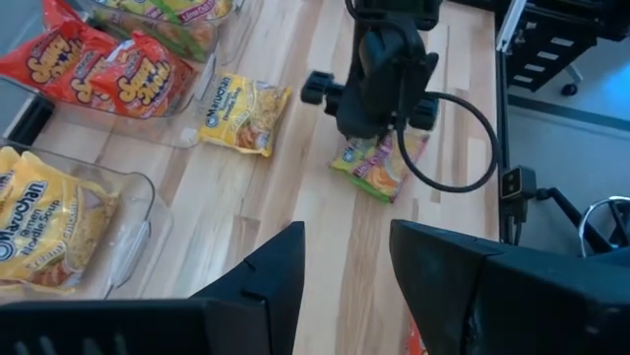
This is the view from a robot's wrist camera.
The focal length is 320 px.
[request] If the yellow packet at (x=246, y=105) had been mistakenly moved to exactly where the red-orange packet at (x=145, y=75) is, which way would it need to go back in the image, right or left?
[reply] Right
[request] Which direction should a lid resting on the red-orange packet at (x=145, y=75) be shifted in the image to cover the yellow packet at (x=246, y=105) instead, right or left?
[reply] Right
